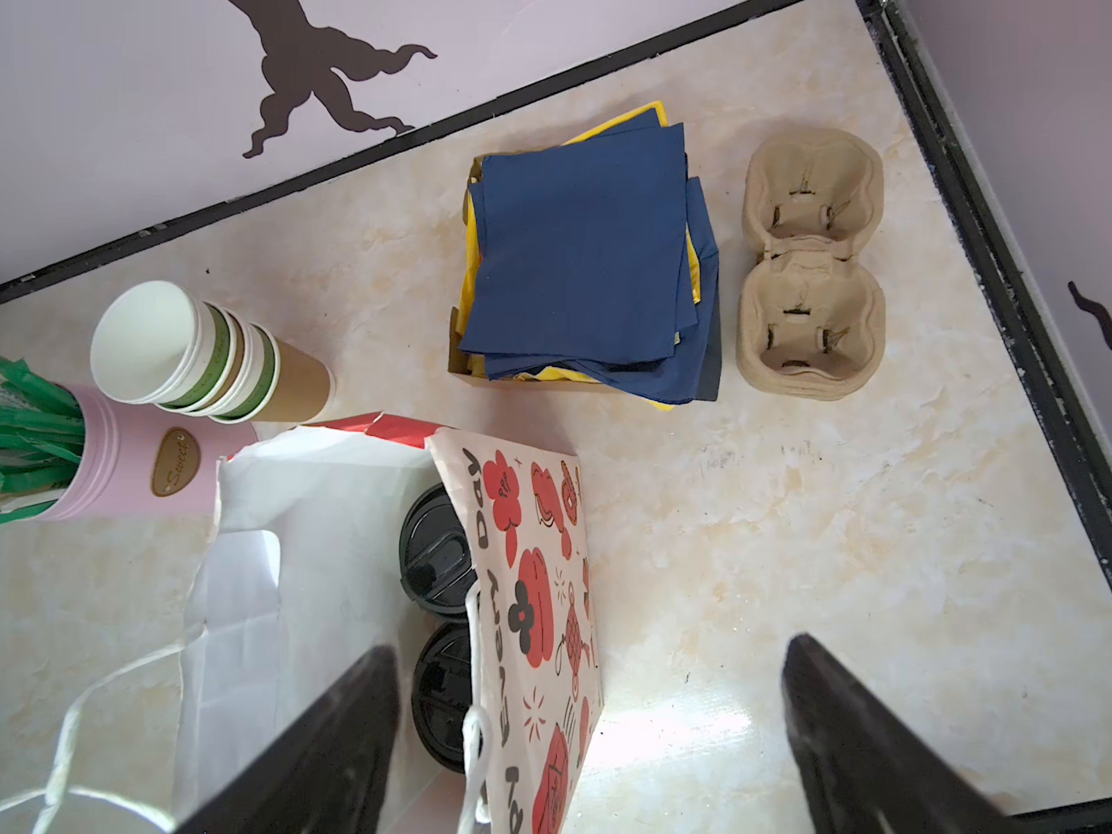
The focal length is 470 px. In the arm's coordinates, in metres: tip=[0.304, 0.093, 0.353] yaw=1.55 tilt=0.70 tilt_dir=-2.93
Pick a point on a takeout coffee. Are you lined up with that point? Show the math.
Takeout coffee: pixel (438, 554)
Spot straight below the gripper: (660, 536)
Gap right in the image ≈ -0.137 m
Gap up in the image ≈ -0.002 m
Image right, in the arm's axes = (cos(yaw), sin(yaw)) = (cos(1.55), sin(1.55)) = (0.021, 1.000)
Image up, in the arm's axes = (-sin(yaw), cos(yaw)) = (-1.000, 0.021)
Move = gap right × image right + gap up × image up = -0.137 × (0.021, 1.000) + (-0.002) × (-1.000, 0.021) = (-0.001, -0.137) m
Target = tip + move = (0.304, 0.093) + (-0.001, -0.137) = (0.303, -0.044) m
Distance to move = √((-0.001)² + (-0.137)²) = 0.137 m
Lined up (within 0.02 m)? 0.137 ≥ 0.02, so no
